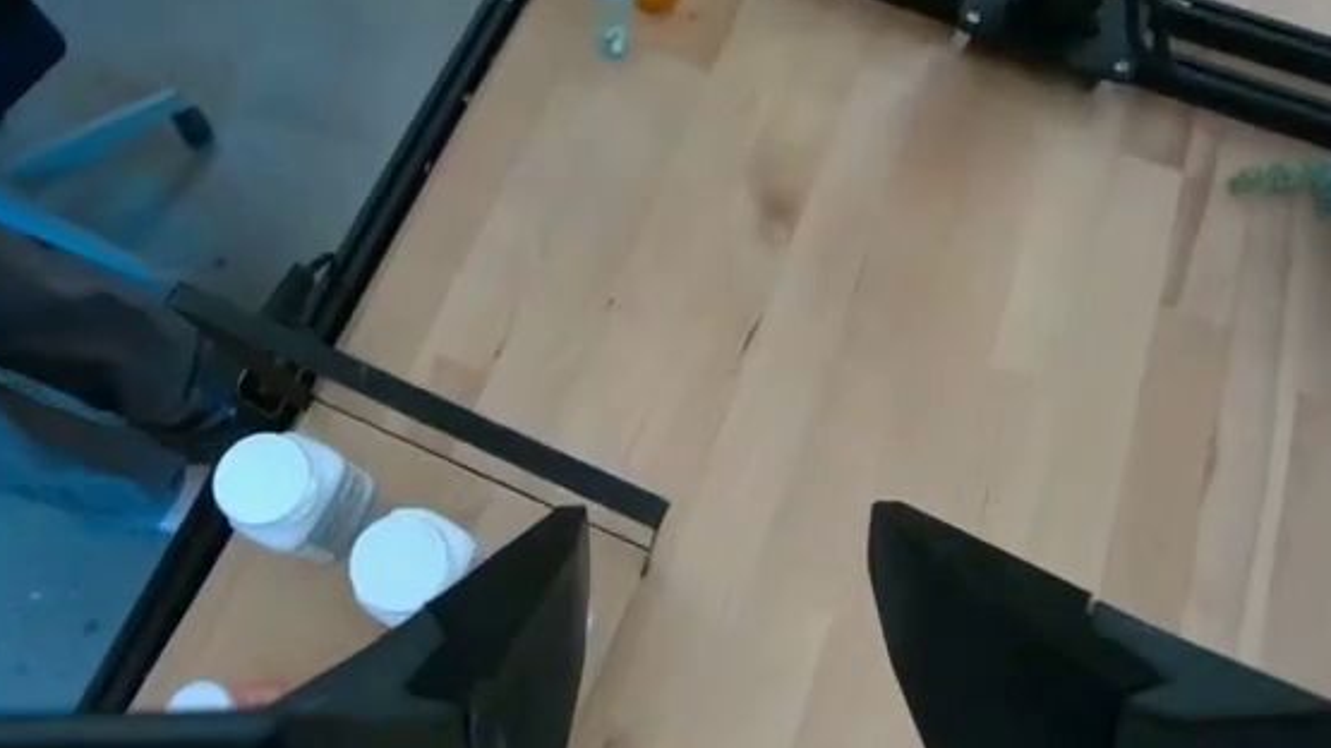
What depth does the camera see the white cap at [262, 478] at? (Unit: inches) Somewhere near 12.6 inches.
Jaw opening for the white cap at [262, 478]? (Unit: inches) Close to 1.6 inches.
